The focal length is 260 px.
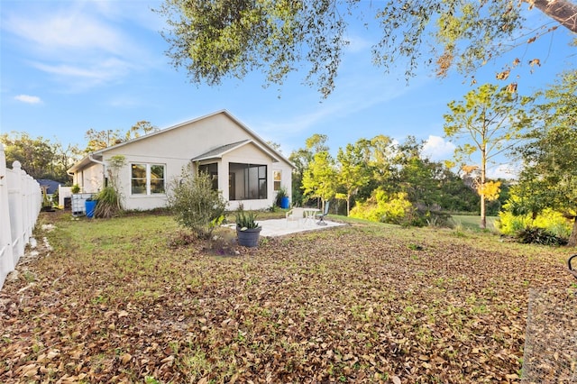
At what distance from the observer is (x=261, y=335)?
280cm

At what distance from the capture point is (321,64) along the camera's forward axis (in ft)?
18.6

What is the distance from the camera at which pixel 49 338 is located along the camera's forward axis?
2648mm

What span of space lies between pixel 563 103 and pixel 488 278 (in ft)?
21.8

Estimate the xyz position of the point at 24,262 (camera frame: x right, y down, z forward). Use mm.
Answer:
(-5139, 1379, 5078)

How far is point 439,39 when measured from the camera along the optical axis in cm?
512

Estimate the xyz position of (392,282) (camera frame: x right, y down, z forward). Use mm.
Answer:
(1806, 1572, 4520)

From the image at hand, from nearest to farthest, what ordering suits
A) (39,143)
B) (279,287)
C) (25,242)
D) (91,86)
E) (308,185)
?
(279,287) < (25,242) < (91,86) < (308,185) < (39,143)

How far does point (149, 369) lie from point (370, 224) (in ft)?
35.8

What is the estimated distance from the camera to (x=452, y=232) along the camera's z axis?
1027 centimetres

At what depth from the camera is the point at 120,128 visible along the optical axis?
1182 inches

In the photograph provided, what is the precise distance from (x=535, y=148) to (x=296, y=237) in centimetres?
822

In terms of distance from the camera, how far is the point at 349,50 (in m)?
5.63

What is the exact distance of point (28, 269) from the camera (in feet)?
15.3

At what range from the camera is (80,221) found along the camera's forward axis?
35.0 ft

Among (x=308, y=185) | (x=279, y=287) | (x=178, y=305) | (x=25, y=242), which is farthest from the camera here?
(x=308, y=185)

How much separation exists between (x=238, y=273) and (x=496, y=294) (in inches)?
167

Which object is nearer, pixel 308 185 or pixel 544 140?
pixel 544 140

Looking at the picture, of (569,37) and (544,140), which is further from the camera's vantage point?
(544,140)

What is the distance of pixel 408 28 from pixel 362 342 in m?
5.54

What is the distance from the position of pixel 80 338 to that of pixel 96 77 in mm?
12690

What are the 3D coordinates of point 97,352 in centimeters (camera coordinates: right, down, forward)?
(-181, 152, 247)

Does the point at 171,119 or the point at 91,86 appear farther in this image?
the point at 171,119
